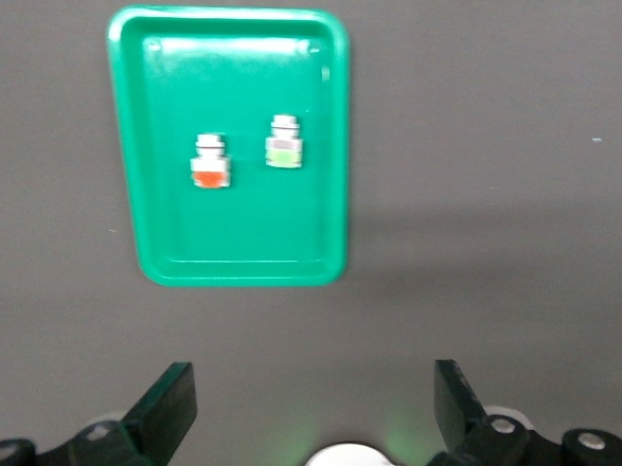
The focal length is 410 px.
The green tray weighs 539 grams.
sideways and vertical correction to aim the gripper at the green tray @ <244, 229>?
Left 12.1 cm, then up 3.4 cm.
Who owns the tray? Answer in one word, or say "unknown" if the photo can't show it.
Unknown
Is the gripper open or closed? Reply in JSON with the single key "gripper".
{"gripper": "open"}
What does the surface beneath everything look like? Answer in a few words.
A plain grey surface
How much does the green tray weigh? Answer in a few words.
539 grams
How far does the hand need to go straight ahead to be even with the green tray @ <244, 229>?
38.8 cm.
